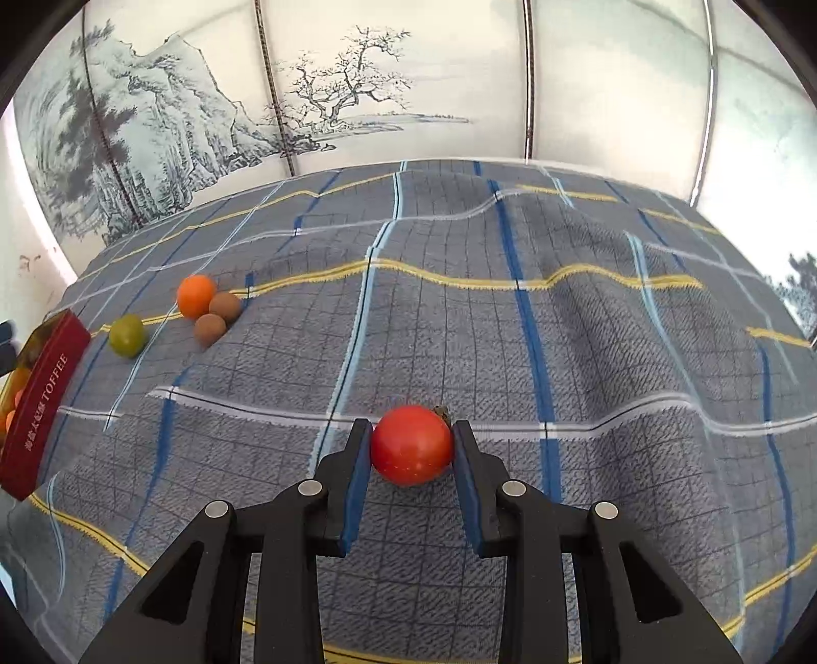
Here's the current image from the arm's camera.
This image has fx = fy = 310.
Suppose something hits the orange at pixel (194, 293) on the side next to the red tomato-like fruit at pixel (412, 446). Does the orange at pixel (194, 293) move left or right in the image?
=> left
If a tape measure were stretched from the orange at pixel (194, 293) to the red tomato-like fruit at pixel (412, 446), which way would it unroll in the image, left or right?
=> right
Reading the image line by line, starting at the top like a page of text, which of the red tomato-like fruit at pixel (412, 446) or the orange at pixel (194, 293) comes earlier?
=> the orange
